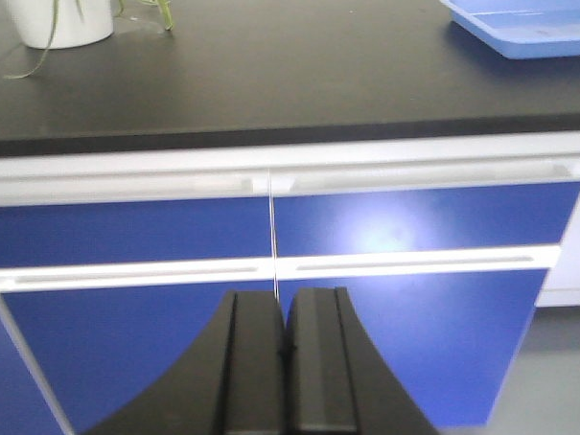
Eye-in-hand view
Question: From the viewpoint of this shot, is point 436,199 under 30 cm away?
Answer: no

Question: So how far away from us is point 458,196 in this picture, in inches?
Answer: 23.3

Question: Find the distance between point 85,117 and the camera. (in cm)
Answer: 52.4

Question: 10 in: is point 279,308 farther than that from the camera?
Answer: no

